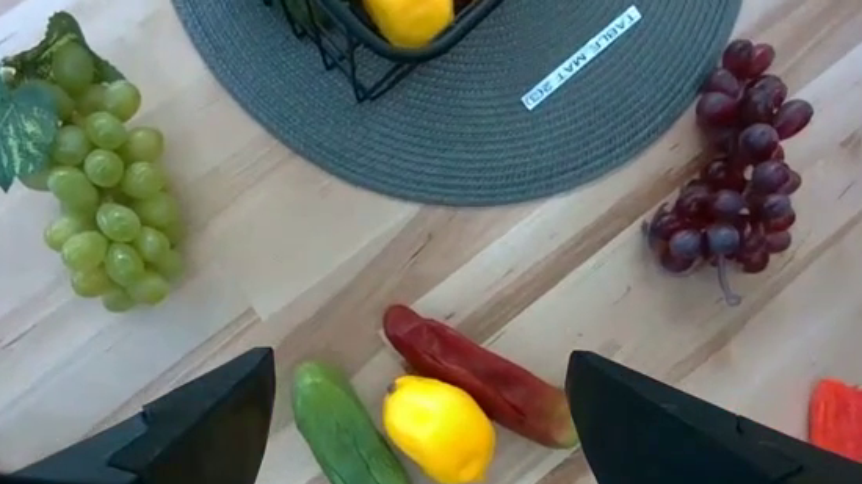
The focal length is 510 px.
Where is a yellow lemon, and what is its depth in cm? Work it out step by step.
Location: (436, 423)
Endpoints: (393, 383), (485, 469)
Span in pixels = √((485 − 393)² + (469 − 383)²) = 126 px
Physical span ≈ 6.5 cm
Distance = focal length × physical span / span in pixels = 510 × 6.5 / 126 = 26.3 cm
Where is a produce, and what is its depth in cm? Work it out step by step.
Location: (519, 400)
Endpoints: (470, 396), (494, 354)
Span in pixels = √((494 − 470)² + (396 − 354)²) = 48 px
Physical span ≈ 2.6 cm
Distance = focal length × physical span / span in pixels = 510 × 2.6 / 48 = 27.6 cm
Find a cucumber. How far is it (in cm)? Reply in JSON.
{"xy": [356, 459], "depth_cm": 26.1}
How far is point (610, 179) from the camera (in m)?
0.313
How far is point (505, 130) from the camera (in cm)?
30.5
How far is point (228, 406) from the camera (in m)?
0.080
